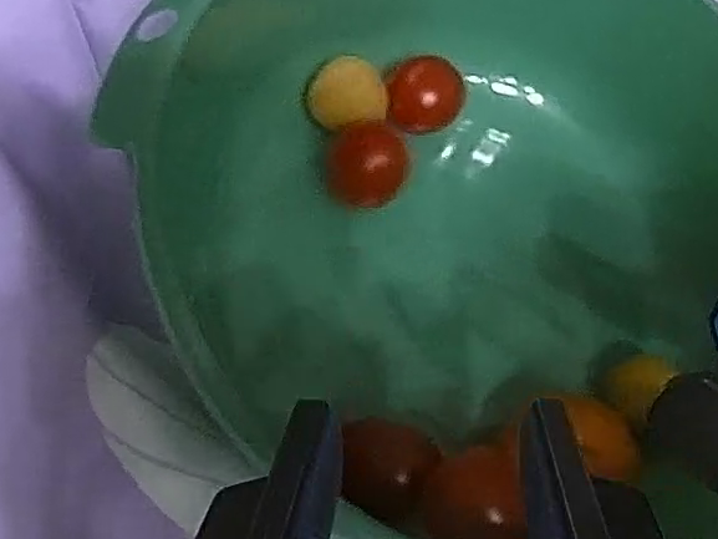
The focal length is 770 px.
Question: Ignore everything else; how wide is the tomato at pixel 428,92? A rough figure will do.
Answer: I'd estimate 3 centimeters.

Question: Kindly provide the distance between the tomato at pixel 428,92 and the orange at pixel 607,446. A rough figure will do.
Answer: Straight line: 13 centimeters.

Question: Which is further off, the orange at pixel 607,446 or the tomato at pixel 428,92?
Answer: The tomato is the more distant one.

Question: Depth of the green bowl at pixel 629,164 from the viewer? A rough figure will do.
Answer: 28 centimeters or so.

